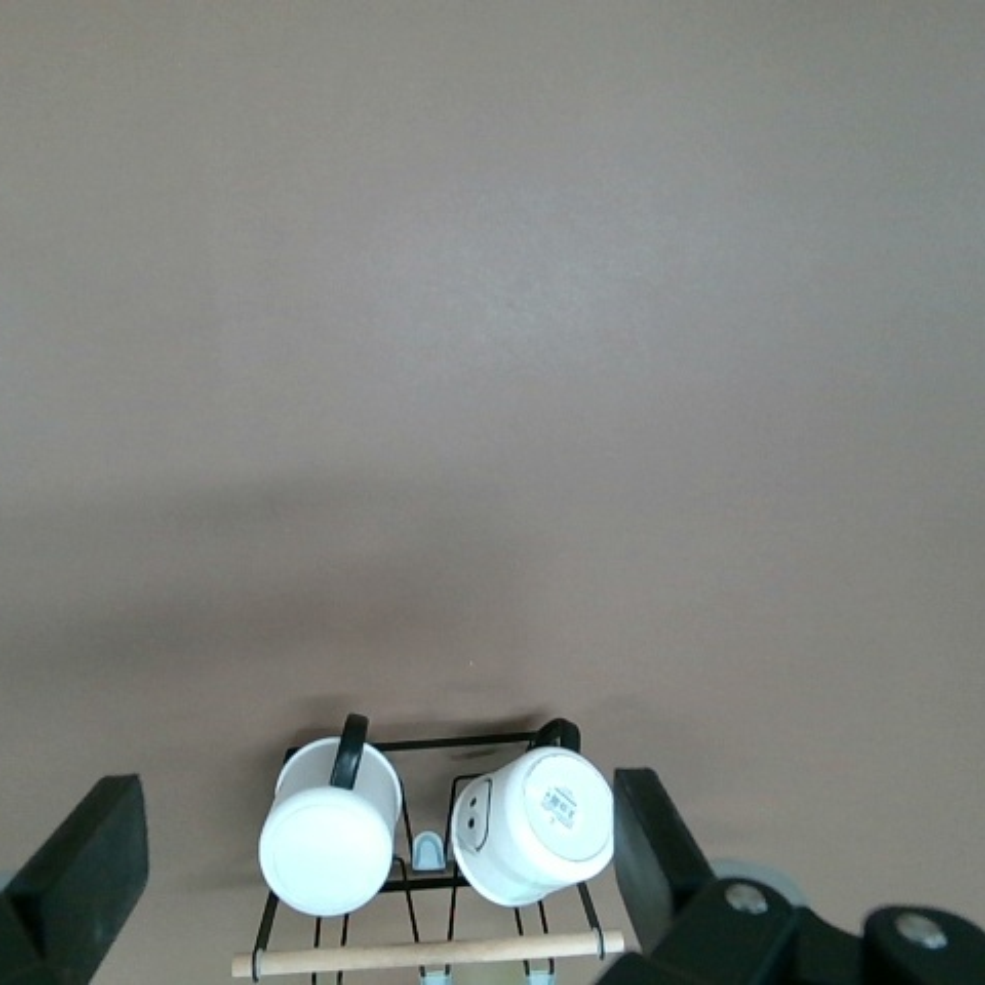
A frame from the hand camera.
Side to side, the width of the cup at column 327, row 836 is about 8.2 centimetres.
